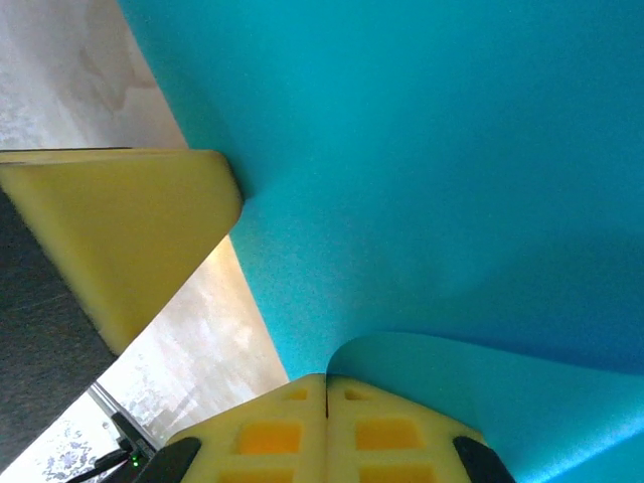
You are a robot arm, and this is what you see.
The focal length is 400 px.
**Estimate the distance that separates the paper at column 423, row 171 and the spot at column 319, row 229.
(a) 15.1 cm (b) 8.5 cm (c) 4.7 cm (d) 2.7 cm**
(d)

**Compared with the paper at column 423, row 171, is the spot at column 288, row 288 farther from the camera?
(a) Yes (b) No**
(a)

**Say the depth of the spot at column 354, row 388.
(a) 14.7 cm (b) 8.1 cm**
(b)

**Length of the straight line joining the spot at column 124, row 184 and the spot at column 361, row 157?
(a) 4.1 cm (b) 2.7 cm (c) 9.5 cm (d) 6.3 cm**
(a)

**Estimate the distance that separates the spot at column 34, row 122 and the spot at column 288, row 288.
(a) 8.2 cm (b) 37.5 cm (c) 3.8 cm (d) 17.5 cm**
(d)

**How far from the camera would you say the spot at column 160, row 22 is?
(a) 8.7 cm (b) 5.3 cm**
(a)

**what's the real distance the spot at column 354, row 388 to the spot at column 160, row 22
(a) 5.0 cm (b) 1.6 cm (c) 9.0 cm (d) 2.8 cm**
(c)

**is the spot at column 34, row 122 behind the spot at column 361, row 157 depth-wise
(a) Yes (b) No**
(a)

